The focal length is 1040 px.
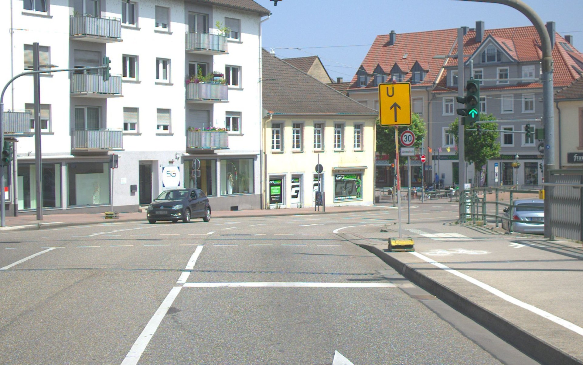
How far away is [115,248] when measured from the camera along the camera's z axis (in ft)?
68.6

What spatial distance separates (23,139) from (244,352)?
39912 millimetres

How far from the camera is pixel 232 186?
64.8m

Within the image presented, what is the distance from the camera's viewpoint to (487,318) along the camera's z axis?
10.6m

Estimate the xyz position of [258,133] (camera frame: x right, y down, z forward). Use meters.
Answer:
(-1.92, -2.80, 65.26)

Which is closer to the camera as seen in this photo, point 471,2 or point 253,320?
point 253,320

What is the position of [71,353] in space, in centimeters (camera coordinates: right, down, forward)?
(-182, 144, 869)

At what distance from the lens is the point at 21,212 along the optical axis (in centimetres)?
4739

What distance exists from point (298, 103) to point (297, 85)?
112 inches

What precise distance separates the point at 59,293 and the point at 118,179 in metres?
41.7

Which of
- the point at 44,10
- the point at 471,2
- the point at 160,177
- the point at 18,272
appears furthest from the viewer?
the point at 160,177

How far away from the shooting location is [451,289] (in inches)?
492

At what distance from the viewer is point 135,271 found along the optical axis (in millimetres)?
15900

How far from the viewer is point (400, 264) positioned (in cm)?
1697

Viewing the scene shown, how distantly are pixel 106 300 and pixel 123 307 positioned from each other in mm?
602

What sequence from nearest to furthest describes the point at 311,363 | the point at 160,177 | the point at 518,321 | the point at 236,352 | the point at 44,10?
the point at 311,363 → the point at 236,352 → the point at 518,321 → the point at 44,10 → the point at 160,177

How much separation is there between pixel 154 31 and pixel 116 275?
42.6 meters

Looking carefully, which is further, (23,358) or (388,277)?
(388,277)

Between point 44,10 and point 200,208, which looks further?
point 44,10

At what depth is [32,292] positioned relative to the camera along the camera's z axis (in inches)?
529

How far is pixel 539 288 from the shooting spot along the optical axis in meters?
12.2

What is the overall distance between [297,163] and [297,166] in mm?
220

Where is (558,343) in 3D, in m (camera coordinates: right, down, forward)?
(2.20, 1.33, 8.48)
